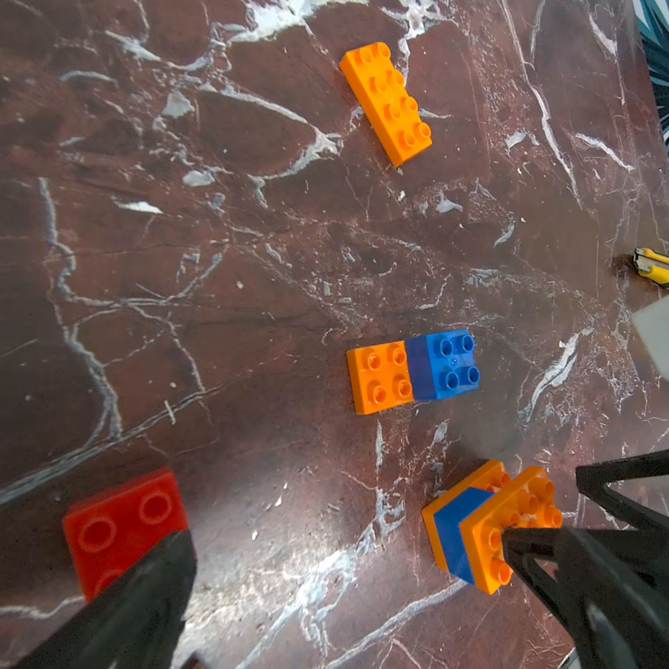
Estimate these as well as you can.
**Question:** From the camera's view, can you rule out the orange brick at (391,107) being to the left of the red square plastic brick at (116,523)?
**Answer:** yes

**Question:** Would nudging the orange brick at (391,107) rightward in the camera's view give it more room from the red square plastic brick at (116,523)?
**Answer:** yes

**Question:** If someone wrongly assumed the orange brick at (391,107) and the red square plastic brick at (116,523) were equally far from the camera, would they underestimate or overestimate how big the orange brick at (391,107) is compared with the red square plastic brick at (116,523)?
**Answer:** underestimate

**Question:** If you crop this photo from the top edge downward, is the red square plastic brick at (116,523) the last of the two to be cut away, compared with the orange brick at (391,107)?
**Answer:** yes

